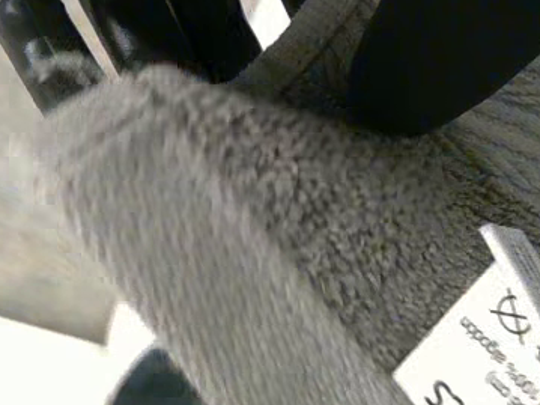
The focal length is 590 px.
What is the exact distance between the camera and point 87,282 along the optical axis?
2.137 feet

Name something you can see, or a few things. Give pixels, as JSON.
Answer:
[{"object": "white label", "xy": [521, 384]}]

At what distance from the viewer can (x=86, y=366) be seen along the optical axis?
0.60 meters

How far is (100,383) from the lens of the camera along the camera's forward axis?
586 mm

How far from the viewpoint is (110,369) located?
1.979ft

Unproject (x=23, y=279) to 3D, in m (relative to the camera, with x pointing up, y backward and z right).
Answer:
(-0.082, -0.628, -0.264)

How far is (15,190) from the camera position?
1.948 feet

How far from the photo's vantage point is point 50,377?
56.4cm

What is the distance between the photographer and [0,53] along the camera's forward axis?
54.6 cm

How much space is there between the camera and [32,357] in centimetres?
57.9
